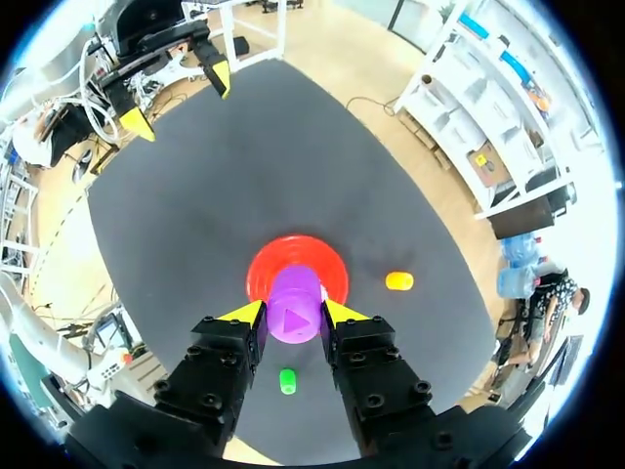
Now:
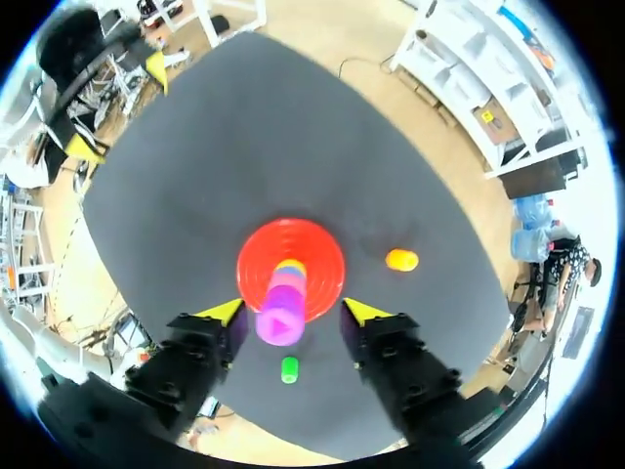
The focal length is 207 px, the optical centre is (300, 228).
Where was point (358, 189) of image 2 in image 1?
[364, 215]
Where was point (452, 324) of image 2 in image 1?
[444, 346]
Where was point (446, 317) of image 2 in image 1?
[438, 338]
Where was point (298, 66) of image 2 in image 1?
[318, 100]
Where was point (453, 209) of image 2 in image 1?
[446, 239]
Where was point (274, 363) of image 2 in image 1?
[274, 374]
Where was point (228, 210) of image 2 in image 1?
[243, 222]
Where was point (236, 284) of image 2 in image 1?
[246, 294]
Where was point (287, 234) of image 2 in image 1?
[297, 250]
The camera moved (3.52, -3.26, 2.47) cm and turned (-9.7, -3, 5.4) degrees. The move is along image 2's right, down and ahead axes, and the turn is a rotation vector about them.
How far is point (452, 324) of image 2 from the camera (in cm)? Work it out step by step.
Same point in image 1: (444, 346)
Lens distortion: too large to triangulate
Depth by eye: about 33.8 cm
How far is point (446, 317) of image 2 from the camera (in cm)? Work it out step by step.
Same point in image 1: (438, 338)
Lens distortion: too large to triangulate
Depth by eye: about 33.8 cm
